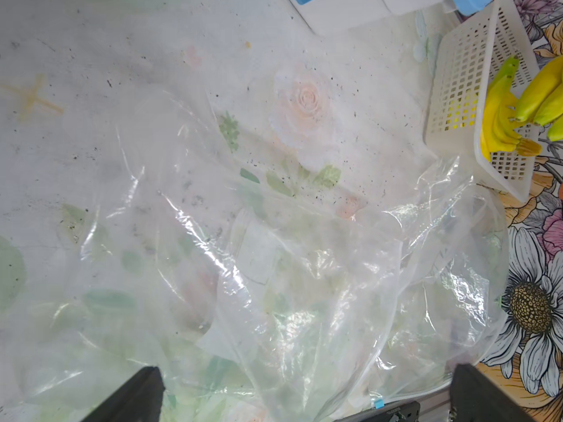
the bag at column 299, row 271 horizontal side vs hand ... Left
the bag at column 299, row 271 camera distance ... 364 mm
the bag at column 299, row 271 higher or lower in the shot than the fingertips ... Higher
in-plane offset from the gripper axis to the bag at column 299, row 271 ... 13 mm to the left, then 133 mm down
